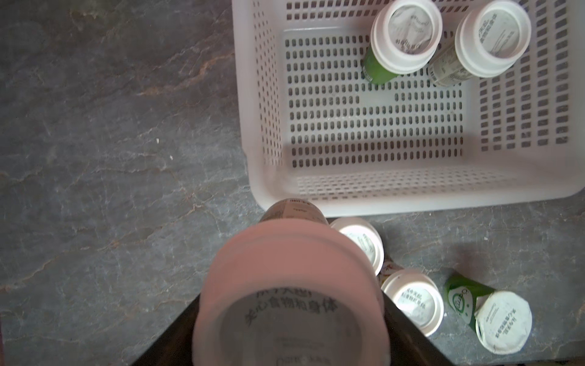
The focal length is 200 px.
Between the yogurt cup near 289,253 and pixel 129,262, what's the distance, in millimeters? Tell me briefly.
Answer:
About 341 millimeters.
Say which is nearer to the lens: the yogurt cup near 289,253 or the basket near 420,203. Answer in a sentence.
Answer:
It looks like the yogurt cup is nearer.
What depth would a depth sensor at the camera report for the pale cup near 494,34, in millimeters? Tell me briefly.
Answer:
227 millimeters from the camera.
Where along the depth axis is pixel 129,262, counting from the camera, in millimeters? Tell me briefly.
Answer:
Estimated at 297 millimeters.
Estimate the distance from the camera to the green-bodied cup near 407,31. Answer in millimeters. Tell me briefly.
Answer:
Somewhere near 222 millimeters.
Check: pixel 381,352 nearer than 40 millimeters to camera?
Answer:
No
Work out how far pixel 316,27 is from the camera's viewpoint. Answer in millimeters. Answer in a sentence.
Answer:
The depth is 286 millimeters.
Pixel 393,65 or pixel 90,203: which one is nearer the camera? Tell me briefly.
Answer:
Pixel 393,65.
